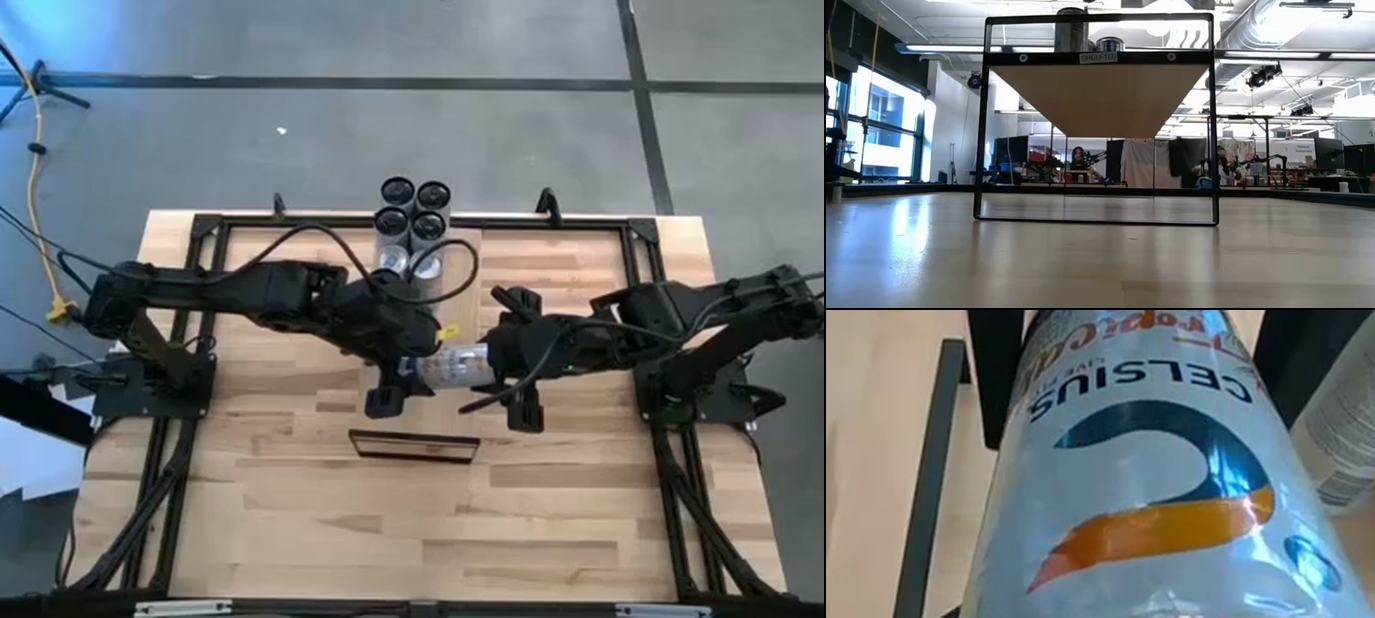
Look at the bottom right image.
> distance camera the spot at pixel (1222, 426)
About 87 mm
> Distance of the spot at pixel (928, 377) from camera < 290 mm? (Y/N)
N
> Farther one, the spot at pixel (868, 408) or the spot at pixel (1257, 507)?
The spot at pixel (868, 408)
> Does the spot at pixel (943, 316) lie farther from the camera than the spot at pixel (1233, 509)? (Y/N)
Y
> What's the z-distance of the can located at (1143, 538) from the camera?
About 70 mm
